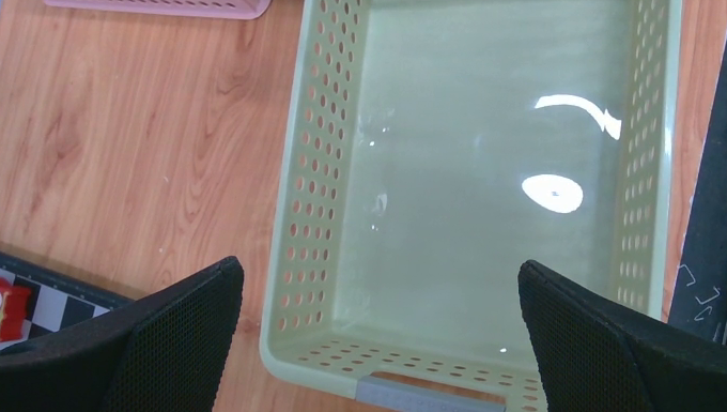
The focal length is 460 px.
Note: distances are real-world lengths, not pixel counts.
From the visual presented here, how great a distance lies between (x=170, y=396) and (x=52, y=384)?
0.04 meters

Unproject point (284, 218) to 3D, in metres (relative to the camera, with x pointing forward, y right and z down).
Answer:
(0.285, -0.048, 0.008)

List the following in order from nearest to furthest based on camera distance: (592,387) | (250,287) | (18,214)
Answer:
1. (592,387)
2. (250,287)
3. (18,214)

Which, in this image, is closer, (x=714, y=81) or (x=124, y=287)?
(x=714, y=81)

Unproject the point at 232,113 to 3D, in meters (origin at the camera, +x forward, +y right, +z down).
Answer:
(0.407, -0.114, -0.080)

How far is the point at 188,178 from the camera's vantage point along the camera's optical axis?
41.5 centimetres

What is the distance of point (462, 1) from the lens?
34.4 cm

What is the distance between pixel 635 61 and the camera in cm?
28.6

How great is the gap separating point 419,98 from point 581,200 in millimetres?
136

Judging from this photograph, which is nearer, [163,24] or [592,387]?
[592,387]

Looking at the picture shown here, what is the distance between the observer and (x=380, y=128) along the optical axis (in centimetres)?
35.6

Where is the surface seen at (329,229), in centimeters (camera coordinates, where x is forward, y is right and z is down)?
(34.1, -2.4, 1.7)

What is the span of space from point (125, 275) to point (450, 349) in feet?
0.99

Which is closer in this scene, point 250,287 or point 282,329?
point 282,329

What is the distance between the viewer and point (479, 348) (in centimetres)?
31.2

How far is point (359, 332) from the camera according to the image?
1.132 feet

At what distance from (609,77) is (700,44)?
5.6cm

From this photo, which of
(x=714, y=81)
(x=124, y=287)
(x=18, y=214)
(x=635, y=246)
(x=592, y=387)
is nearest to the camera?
(x=592, y=387)

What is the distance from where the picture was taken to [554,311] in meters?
0.12

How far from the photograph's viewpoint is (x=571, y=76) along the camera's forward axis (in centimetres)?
31.1

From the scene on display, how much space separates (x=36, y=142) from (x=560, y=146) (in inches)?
20.04

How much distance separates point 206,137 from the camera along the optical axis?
0.41 m

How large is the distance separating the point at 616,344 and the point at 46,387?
0.312 ft
